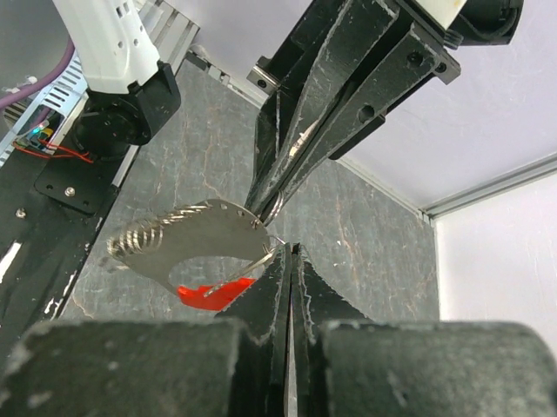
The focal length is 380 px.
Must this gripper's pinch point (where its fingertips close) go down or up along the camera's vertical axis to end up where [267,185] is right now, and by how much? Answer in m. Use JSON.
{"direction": "up", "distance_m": 0.029}

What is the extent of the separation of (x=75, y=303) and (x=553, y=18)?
75.7cm

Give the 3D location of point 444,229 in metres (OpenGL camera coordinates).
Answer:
(0.428, -0.055, -0.947)

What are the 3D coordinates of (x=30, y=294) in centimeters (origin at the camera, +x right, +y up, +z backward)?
(-25.3, -8.8, -39.2)

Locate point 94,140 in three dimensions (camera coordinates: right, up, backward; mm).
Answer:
(-212, 79, -443)

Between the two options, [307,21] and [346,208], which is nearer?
[307,21]

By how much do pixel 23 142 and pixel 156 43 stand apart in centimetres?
28.1

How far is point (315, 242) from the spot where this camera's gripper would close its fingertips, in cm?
52.3

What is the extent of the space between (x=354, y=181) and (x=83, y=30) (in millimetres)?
584

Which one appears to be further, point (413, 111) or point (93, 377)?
point (413, 111)

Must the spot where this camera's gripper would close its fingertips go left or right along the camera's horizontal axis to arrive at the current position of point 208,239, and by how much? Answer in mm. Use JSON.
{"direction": "left", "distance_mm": 43}

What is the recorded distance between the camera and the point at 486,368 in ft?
0.10

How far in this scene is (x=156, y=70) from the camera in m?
0.39

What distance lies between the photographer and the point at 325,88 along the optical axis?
17.8cm

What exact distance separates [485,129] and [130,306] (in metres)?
0.72

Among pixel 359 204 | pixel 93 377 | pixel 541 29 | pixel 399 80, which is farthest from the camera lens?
pixel 359 204

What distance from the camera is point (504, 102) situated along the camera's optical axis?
68.5cm

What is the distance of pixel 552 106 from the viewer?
2.194 feet

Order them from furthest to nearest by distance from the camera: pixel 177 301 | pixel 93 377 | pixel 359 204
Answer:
pixel 359 204 > pixel 177 301 > pixel 93 377

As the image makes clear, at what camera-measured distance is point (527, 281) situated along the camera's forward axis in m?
0.73

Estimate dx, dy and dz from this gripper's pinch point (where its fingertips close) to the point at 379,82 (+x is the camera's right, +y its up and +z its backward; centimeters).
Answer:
(4.3, 7.7, -2.7)

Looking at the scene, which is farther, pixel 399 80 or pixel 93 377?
pixel 399 80

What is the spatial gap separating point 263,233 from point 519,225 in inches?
31.63

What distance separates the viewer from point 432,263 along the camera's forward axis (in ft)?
2.87

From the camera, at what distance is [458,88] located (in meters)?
0.68

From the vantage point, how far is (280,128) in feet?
0.67

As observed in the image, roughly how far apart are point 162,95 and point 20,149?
0.574ft
